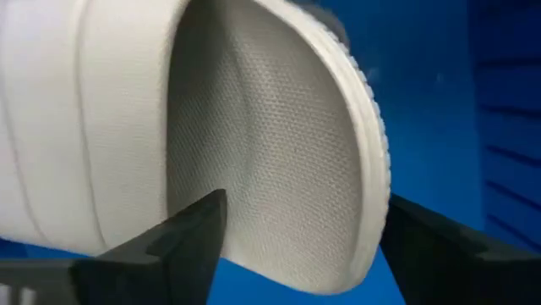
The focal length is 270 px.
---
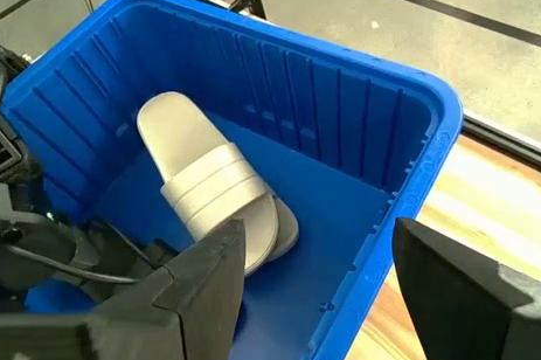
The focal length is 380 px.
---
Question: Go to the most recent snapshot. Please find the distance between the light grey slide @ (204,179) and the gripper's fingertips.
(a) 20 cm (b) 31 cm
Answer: (b)

